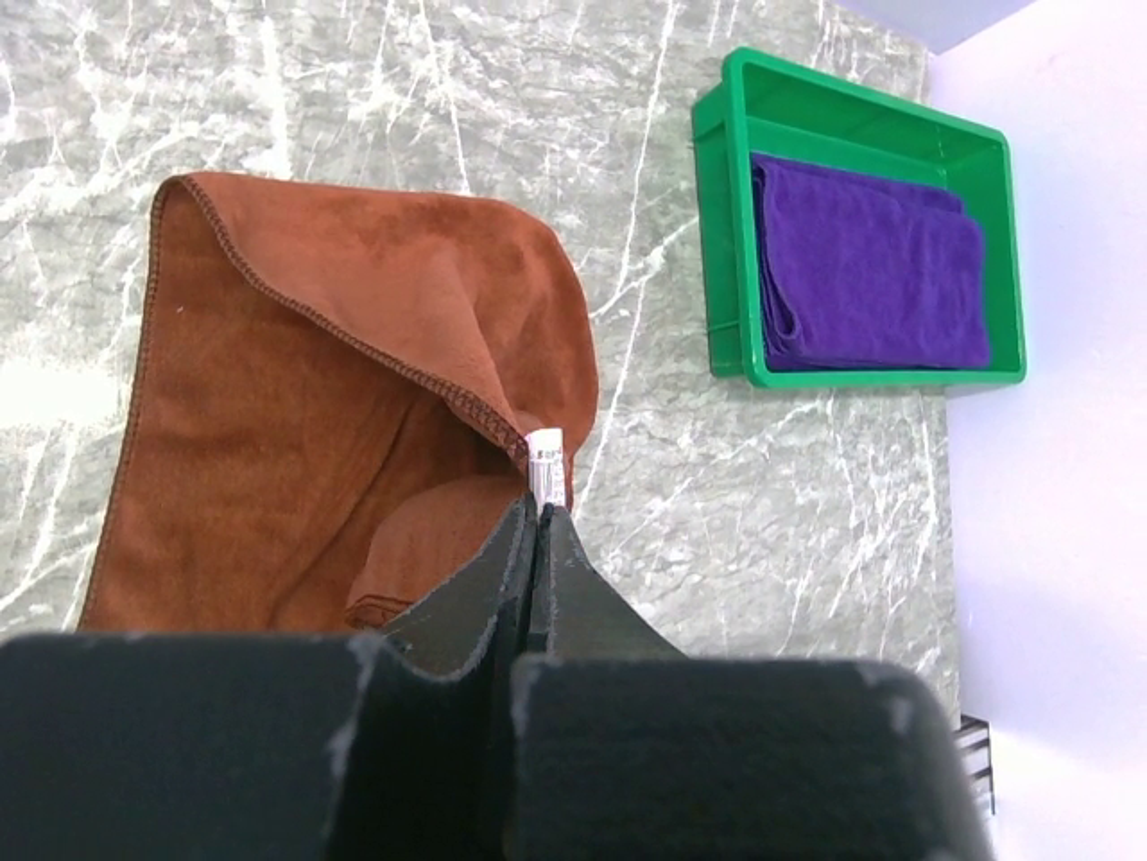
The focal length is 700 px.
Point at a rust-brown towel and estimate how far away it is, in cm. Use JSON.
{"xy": [432, 363], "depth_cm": 32.4}
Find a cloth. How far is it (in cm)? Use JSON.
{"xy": [870, 260], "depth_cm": 57.4}
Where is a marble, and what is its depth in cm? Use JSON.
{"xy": [762, 521], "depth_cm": 57.2}
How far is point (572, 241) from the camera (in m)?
0.491
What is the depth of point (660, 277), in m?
0.530
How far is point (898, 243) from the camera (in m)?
0.596
